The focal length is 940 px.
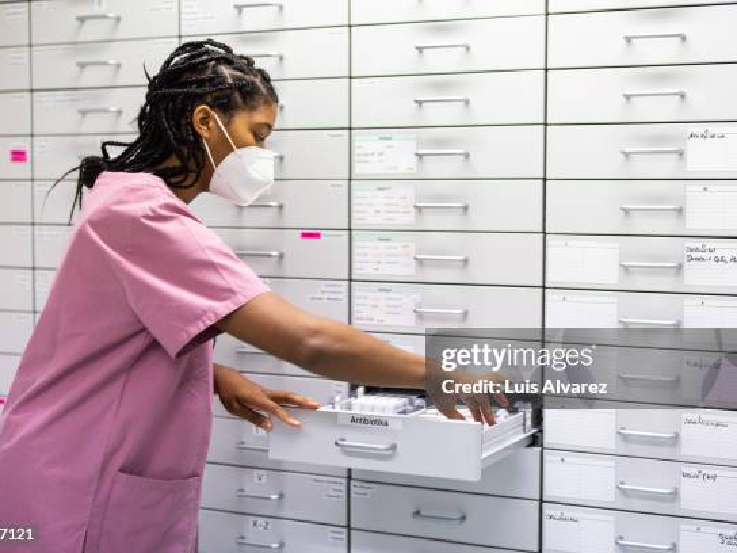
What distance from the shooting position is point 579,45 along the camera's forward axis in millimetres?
2472

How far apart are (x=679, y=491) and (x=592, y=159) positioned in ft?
2.97

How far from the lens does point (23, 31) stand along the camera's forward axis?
123 inches

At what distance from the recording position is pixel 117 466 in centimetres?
162

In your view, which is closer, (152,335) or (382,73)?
(152,335)

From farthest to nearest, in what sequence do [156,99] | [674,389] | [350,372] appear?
[674,389], [156,99], [350,372]

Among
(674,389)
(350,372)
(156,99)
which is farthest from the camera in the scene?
(674,389)

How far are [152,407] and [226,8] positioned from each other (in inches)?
63.7

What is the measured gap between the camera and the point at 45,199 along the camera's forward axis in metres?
3.07

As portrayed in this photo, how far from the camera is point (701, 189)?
2.41 metres

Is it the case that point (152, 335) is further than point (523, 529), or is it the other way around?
point (523, 529)

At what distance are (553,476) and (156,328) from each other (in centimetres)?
145

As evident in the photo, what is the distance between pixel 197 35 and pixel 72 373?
1.58 m

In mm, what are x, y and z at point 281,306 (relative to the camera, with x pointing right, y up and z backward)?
(-140, -49, -1503)

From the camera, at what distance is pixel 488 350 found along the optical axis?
2597 mm

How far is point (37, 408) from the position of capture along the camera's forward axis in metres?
1.63

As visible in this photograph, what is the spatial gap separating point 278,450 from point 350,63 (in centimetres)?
112

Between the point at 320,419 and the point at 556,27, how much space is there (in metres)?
1.19

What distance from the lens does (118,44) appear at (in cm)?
299

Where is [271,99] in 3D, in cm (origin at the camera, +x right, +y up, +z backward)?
(-19, 34, -181)

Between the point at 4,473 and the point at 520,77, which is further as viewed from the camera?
the point at 520,77

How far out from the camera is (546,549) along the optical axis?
2623mm

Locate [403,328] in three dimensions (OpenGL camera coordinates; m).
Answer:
(0.10, -0.15, -2.71)
